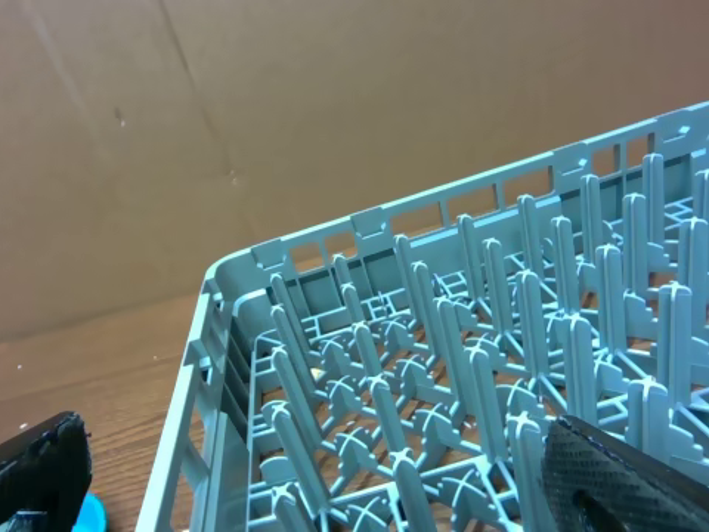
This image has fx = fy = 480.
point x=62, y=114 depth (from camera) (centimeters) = 53.4
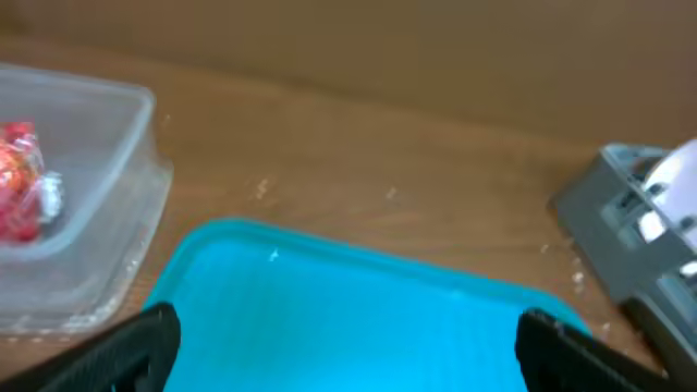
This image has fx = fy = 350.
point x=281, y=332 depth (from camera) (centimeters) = 30.0
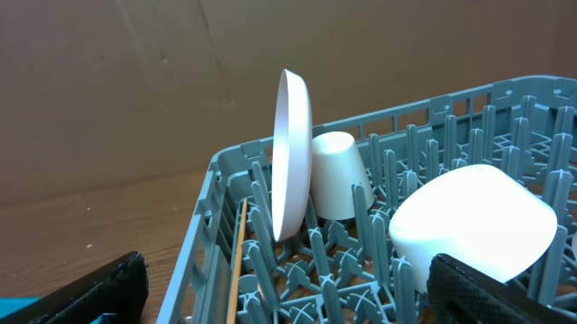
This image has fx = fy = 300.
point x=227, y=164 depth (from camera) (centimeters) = 43.4
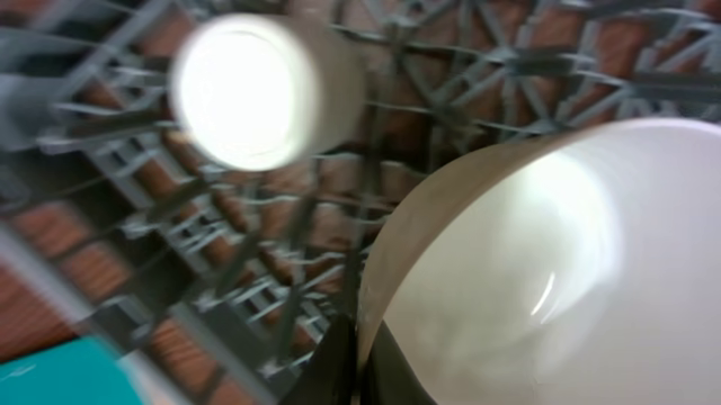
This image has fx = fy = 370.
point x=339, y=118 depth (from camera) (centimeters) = 17.0
